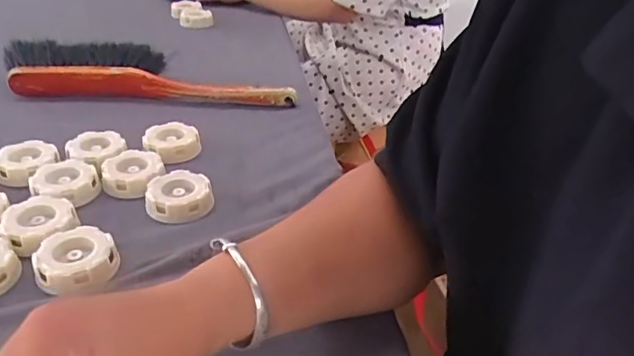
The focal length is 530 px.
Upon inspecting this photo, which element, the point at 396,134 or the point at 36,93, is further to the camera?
the point at 36,93

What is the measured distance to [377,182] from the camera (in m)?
0.408

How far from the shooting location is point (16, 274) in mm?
402

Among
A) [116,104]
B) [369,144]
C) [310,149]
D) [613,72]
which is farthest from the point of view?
[369,144]

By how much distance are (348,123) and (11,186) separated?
0.742m

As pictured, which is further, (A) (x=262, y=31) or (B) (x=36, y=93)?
(A) (x=262, y=31)

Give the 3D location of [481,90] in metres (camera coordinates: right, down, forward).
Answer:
(0.087, -0.046, 0.283)

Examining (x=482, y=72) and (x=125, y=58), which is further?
(x=125, y=58)

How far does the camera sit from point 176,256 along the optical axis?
1.385ft

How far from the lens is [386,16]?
1046 mm

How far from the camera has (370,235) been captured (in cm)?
36.4

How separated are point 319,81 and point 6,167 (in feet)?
2.319

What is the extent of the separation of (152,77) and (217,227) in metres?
0.290

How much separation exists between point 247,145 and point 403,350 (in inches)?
12.37

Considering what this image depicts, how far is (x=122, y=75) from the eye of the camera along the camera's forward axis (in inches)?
26.14

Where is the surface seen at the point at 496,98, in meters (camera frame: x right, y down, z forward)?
(0.092, -0.041, 0.275)

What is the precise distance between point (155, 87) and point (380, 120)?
0.573 metres

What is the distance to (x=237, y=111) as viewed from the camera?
2.239 feet

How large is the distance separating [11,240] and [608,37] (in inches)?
17.29

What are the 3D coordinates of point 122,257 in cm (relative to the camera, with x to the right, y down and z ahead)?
(-16.5, 6.7, 43.8)

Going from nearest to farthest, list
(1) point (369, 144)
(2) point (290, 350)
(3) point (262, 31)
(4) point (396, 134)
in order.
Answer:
(2) point (290, 350), (4) point (396, 134), (3) point (262, 31), (1) point (369, 144)

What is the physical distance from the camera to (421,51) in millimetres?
1081

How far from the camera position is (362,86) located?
42.86 inches
